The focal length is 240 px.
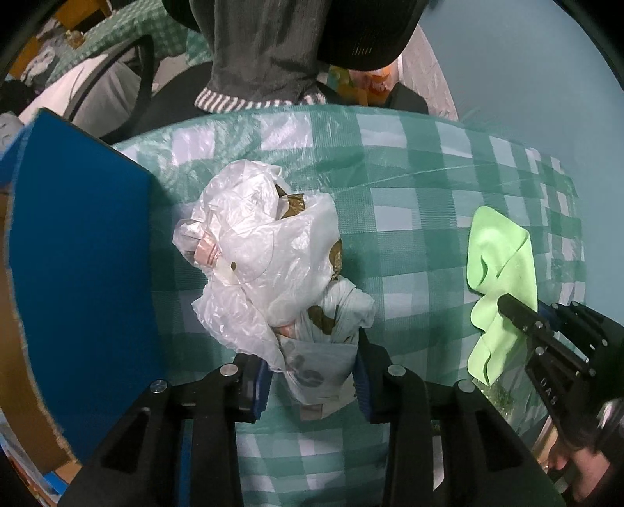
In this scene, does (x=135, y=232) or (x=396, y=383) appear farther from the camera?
(x=135, y=232)

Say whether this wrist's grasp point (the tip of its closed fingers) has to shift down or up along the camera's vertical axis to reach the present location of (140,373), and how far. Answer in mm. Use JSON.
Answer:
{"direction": "down", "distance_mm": 33}

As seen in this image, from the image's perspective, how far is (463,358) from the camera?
159 mm

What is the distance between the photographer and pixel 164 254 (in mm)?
141

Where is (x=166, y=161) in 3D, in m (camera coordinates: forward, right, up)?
(0.139, -0.104, 0.073)

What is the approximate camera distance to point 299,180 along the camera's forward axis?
5.79 inches

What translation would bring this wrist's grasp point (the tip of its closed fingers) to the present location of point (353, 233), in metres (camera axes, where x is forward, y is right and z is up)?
(0.020, 0.028, 0.054)

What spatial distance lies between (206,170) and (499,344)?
0.262 m

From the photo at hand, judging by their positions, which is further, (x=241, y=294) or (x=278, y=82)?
(x=278, y=82)

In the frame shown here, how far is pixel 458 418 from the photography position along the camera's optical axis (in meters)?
0.051

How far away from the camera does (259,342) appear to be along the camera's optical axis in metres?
0.082

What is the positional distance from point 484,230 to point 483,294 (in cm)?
5.3

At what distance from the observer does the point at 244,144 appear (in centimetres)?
14.3

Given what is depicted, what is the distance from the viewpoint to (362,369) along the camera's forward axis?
0.270 feet

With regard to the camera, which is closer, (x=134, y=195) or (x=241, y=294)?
(x=241, y=294)

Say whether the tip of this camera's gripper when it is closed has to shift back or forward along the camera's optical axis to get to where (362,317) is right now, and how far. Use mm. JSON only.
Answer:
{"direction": "back", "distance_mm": 38}

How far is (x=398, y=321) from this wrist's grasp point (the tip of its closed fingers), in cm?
6.5

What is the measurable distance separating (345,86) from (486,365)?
2.396 feet

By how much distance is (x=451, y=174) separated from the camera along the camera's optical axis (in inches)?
6.10

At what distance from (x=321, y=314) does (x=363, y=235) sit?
0.080 meters

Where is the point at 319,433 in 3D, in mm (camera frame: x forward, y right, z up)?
(152, 7, -133)

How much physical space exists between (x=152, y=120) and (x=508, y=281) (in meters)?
0.603

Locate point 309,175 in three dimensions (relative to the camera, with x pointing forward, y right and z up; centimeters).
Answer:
(14.7, -0.1, 5.6)

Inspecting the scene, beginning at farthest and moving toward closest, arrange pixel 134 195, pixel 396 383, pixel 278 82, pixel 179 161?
1. pixel 278 82
2. pixel 179 161
3. pixel 134 195
4. pixel 396 383

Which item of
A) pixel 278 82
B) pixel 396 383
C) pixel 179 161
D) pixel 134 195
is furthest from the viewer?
pixel 278 82

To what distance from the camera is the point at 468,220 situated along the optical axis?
0.157 m
